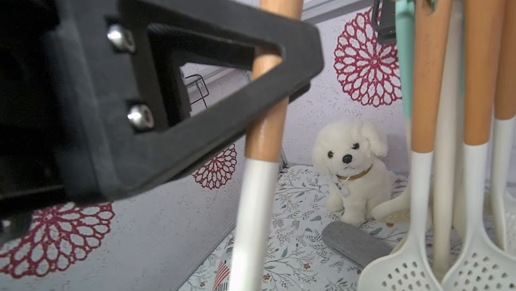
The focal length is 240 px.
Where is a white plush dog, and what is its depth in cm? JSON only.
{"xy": [352, 143], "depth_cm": 47.8}
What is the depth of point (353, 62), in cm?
60.1
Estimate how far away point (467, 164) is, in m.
0.209
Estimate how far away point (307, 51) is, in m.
0.091
